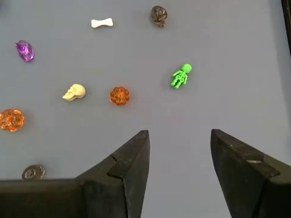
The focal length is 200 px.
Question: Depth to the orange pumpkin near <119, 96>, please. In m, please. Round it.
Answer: 0.23

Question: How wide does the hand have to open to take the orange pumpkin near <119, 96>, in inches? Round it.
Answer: 1

